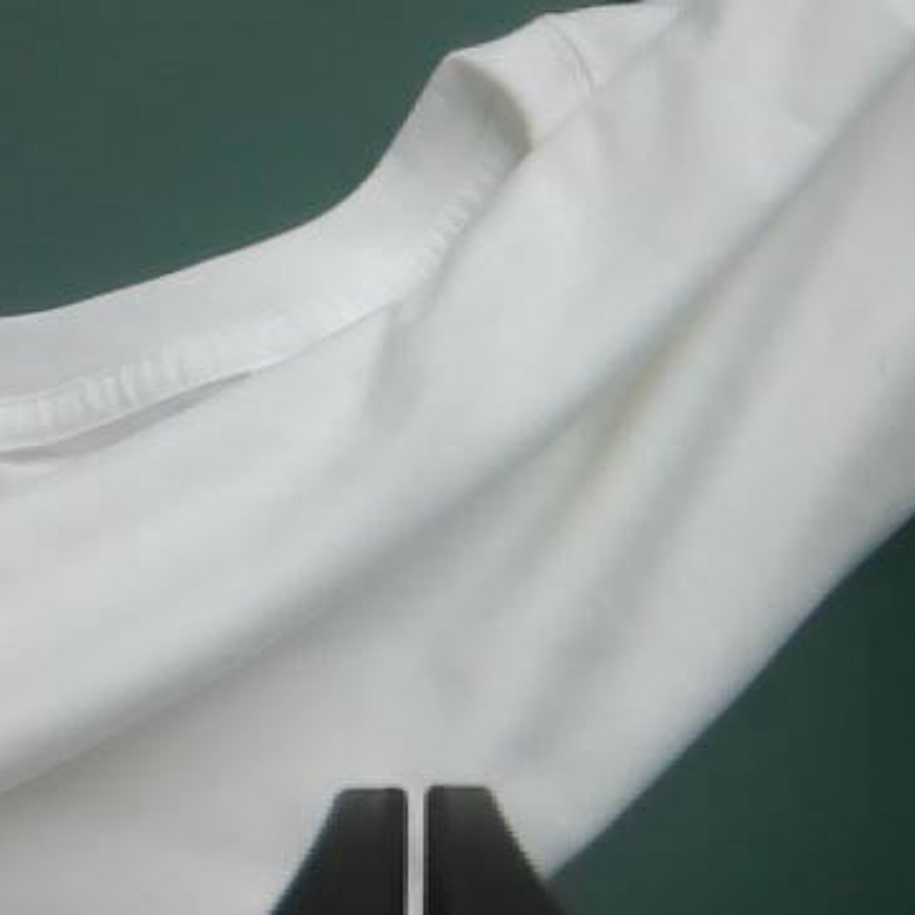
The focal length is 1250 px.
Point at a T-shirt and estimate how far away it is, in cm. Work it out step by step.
Location: (21, 622)
Edge pixels: (228, 250), (560, 860)
Span in the image = √((560 − 228)² + (860 − 250)²) = 694 px
Real span ≈ 14.1 cm
Depth = focal length × real span / span in the image = 1250 × 14.1 / 694 = 25.4 cm
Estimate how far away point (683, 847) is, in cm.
25.4
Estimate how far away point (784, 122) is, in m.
0.27
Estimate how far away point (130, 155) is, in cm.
26.5
